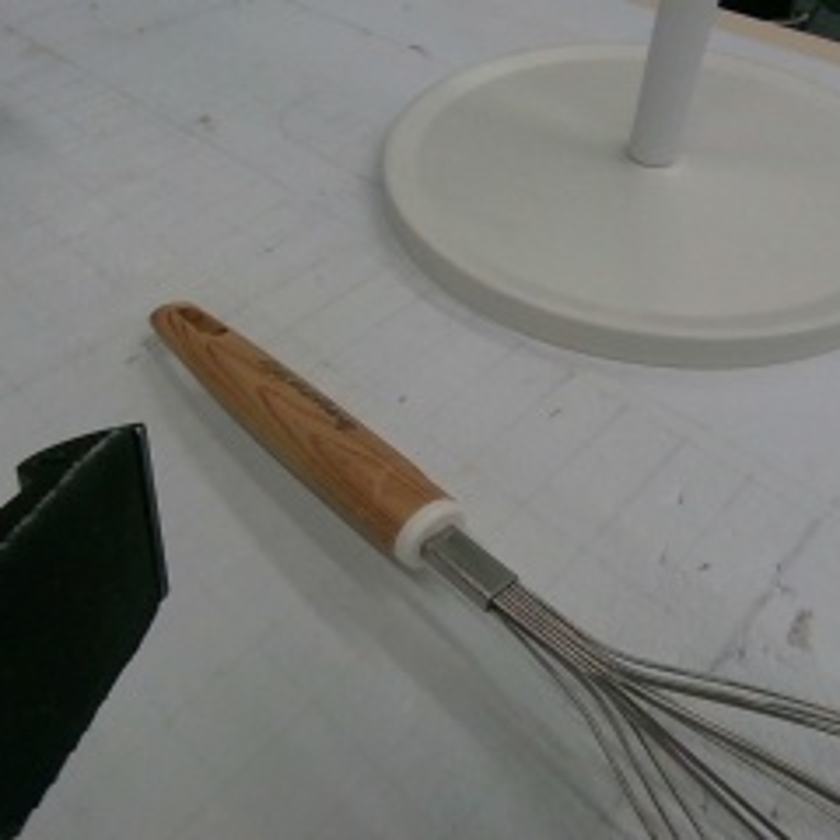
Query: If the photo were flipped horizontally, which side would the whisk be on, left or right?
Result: left
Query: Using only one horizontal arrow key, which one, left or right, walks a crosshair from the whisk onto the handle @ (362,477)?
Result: left
